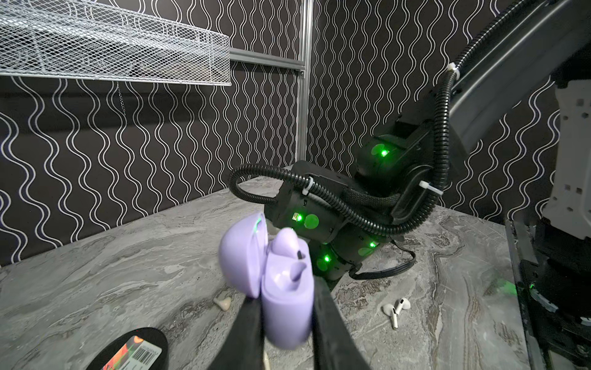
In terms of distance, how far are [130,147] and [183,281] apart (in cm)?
35.6

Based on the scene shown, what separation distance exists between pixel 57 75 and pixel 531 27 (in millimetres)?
574

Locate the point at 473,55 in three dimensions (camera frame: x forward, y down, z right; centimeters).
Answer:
(19.5, -10.6, 17.3)

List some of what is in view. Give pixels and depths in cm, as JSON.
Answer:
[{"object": "open lilac glossy charging case", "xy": [284, 307], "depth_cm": 6.5}]

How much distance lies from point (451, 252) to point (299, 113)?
28.93 inches

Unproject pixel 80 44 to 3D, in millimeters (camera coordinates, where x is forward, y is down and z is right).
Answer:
(336, -199, -344)

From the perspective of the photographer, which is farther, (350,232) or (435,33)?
(435,33)

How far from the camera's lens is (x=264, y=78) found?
30.93 inches

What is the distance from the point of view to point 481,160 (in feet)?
1.893

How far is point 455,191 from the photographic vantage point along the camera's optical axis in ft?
2.096

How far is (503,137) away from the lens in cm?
53.6

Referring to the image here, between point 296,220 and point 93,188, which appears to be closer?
point 296,220

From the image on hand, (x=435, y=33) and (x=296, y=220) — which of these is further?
(x=435, y=33)

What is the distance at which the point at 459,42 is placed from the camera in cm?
54.6

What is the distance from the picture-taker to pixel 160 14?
505mm

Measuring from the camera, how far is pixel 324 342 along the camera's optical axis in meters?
0.055

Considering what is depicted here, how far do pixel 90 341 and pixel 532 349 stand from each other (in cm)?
58.7

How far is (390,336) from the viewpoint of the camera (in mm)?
290
